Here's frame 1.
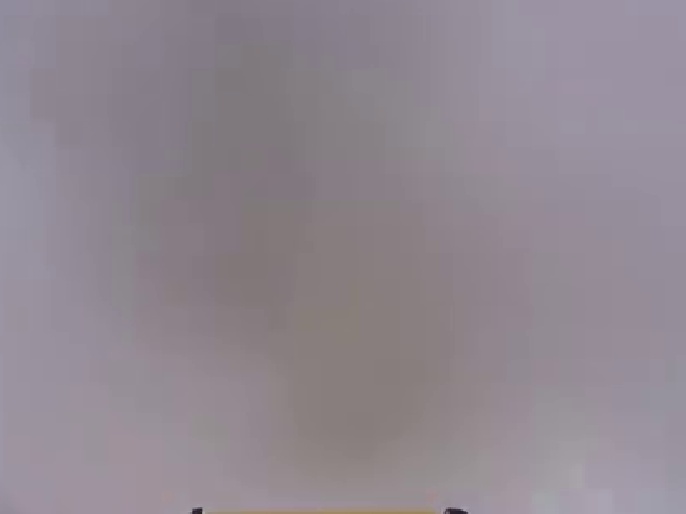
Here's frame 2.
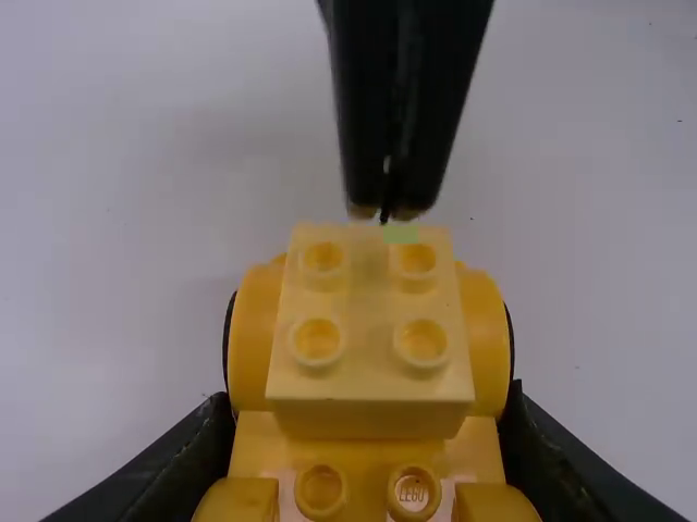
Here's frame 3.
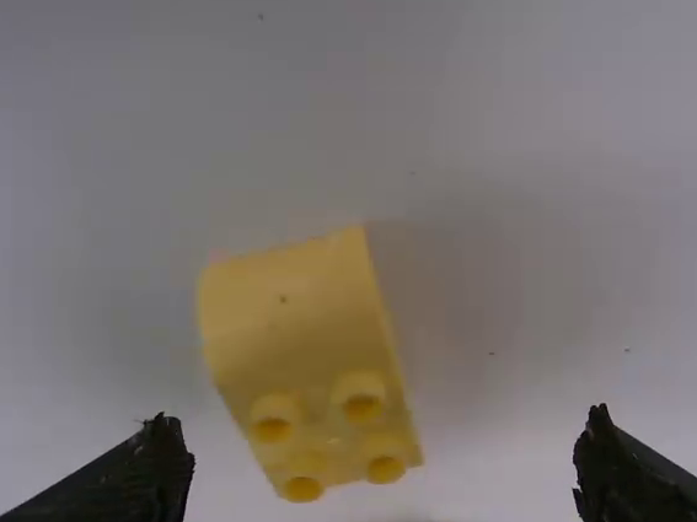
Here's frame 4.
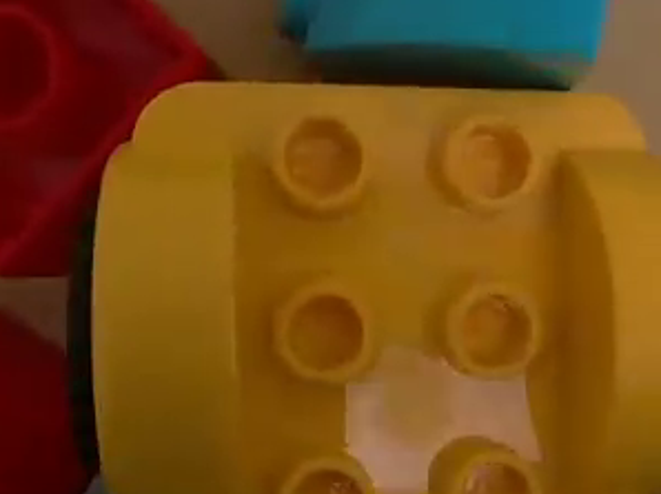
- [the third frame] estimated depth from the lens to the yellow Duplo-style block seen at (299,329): 8.2 cm
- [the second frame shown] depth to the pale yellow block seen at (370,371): 6.6 cm
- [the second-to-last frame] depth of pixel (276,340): 8.3 cm
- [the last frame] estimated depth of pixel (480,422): 7.6 cm
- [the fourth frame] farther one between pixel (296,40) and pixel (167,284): pixel (296,40)
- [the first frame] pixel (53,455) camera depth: 15.5 cm
